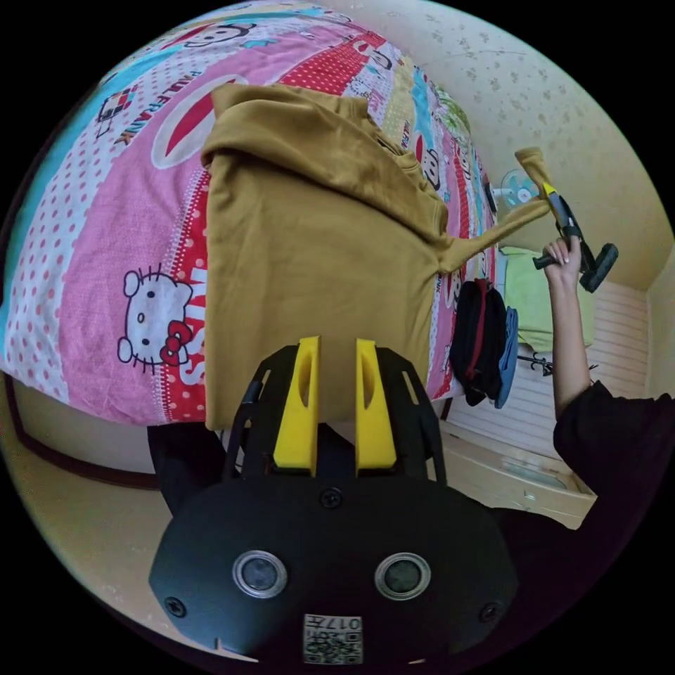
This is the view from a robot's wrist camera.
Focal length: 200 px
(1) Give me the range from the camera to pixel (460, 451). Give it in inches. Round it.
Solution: 66 in
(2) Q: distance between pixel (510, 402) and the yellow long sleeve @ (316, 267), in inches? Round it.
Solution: 109 in
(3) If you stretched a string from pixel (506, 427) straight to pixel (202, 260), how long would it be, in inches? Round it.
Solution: 118 in
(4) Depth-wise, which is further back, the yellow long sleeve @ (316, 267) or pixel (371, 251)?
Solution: pixel (371, 251)
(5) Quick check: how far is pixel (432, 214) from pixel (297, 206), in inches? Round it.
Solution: 13 in
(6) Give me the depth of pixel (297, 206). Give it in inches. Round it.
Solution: 7 in
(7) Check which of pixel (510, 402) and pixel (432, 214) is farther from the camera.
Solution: pixel (510, 402)
